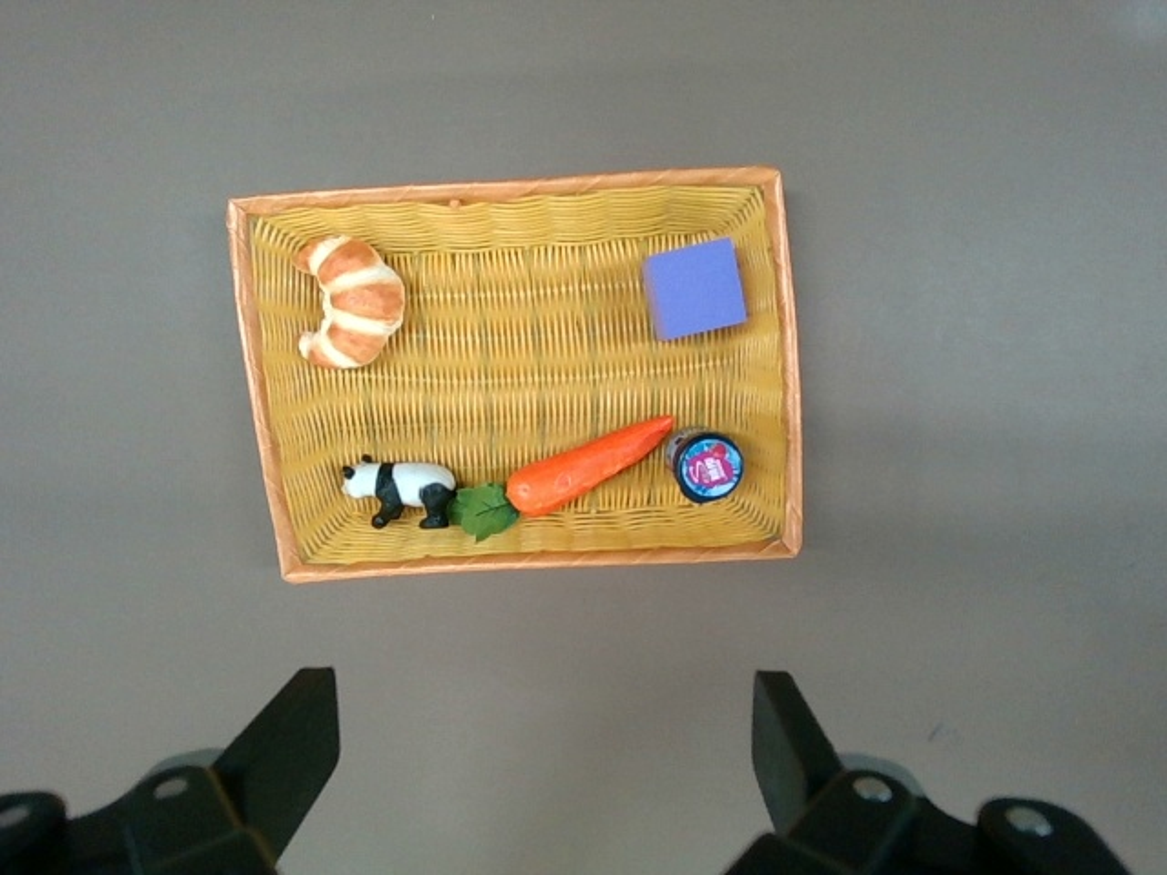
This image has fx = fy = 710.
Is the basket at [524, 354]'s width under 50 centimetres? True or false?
true

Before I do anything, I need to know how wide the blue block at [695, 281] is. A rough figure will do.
6 centimetres

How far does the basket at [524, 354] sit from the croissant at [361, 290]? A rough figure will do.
13 centimetres

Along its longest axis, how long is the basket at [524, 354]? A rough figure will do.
40 centimetres

